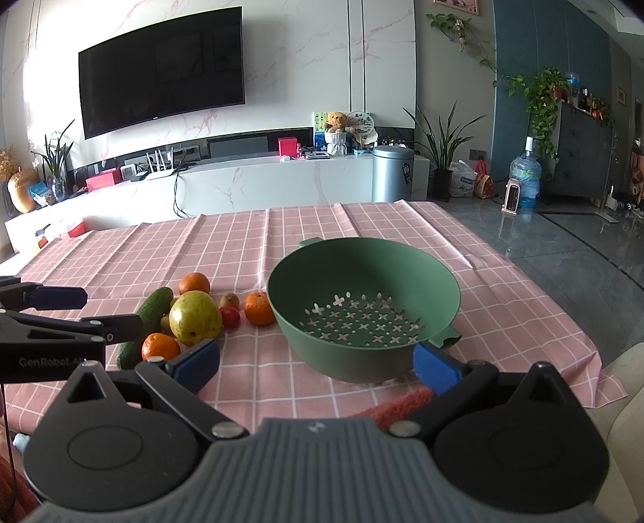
The depth of the point at (251,414) is 0.26 metres.
The depth of the point at (139,141) is 1.72 metres.
The depth of the point at (503,381) is 0.08 metres.
The depth of the point at (72,201) is 1.58 metres.
The depth of the point at (531,103) is 1.84 metres.
The depth of the point at (281,169) is 1.77 metres.
